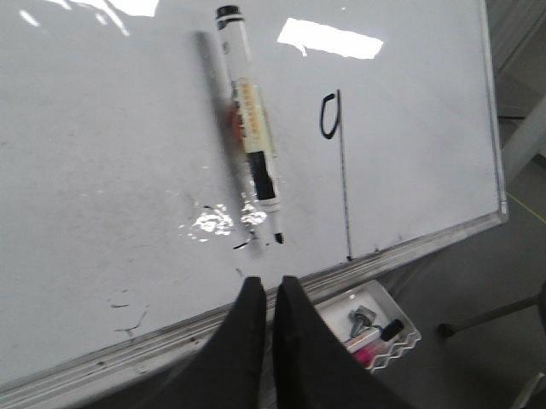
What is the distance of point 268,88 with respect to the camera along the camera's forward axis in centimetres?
27.5

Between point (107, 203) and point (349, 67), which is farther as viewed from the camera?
point (349, 67)

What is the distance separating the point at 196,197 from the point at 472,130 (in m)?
0.42

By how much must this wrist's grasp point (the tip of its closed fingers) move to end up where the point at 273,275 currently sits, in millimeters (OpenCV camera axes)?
(0, 24, 155)

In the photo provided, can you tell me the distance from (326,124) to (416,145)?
0.15 meters

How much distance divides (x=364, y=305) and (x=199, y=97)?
431 mm

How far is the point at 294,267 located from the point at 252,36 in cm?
15.4

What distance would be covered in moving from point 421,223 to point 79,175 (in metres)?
0.34

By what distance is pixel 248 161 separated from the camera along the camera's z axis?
0.787ft

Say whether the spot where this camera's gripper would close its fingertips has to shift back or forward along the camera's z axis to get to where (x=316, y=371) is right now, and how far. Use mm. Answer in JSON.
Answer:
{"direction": "back", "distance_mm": 45}

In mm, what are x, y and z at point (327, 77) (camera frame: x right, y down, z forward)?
(40, -83, 318)

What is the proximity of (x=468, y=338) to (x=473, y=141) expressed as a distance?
163.2 cm

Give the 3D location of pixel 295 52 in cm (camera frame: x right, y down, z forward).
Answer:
(1.5, -9.4, 29.2)

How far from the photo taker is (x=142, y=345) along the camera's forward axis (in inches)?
8.08

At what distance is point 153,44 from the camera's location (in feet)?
0.71

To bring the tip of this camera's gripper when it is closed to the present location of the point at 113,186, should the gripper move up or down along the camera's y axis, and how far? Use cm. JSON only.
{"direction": "up", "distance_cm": 3.4}

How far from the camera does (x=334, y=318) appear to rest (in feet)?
1.75

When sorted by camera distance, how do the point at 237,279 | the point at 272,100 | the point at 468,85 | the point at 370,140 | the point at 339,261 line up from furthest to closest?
the point at 468,85, the point at 370,140, the point at 339,261, the point at 272,100, the point at 237,279

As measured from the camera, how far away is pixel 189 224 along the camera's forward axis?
0.23 metres

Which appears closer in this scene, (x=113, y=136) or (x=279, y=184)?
(x=113, y=136)

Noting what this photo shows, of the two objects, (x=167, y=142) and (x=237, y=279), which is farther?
(x=237, y=279)

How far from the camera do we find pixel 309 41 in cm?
30.3

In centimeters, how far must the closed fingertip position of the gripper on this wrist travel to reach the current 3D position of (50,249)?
11.4

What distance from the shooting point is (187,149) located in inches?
9.02

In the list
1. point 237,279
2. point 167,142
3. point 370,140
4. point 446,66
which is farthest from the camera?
point 446,66

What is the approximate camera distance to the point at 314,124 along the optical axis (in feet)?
1.01

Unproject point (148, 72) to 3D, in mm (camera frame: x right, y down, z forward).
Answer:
(-63, -58, 214)
